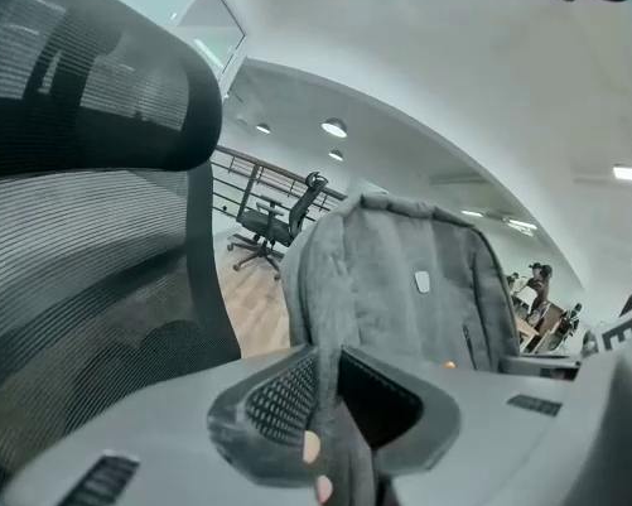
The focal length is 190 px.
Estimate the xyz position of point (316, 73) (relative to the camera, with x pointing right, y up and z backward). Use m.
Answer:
(-0.024, 2.029, -1.655)

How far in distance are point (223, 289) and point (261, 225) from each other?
62.4cm

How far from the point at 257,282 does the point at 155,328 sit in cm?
145.2

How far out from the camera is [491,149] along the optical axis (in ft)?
5.457

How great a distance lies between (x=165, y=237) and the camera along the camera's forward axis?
0.829ft

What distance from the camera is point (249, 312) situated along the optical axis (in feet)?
4.178

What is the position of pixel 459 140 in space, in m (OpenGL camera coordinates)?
(1.699, 1.340, -1.699)

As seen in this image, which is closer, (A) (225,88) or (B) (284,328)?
(B) (284,328)

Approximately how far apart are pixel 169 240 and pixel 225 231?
0.607 ft

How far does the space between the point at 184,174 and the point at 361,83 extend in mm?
2362

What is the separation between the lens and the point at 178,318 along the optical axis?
0.827 ft

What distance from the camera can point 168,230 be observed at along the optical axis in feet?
0.839

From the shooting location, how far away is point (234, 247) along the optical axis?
6.450 ft

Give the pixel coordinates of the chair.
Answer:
[63,239]

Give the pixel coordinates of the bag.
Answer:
(410, 292)

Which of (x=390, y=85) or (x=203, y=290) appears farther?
(x=390, y=85)

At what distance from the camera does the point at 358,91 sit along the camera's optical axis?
168.3 centimetres

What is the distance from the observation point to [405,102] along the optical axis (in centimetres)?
166.6

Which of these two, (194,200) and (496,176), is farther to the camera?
(496,176)
